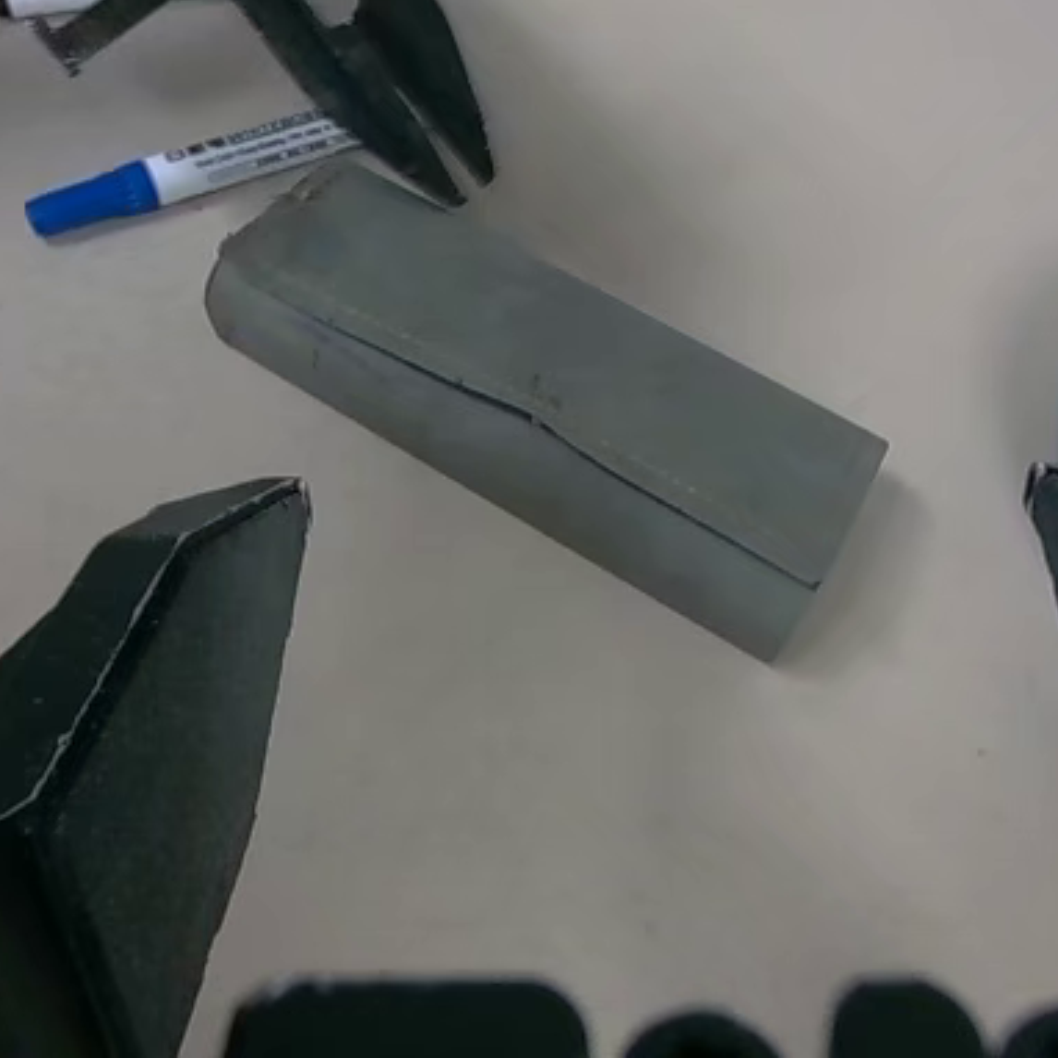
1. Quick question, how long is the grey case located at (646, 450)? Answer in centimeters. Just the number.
14.5
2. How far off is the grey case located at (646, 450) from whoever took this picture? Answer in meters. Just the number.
0.222
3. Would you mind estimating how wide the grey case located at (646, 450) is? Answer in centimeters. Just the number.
5.2
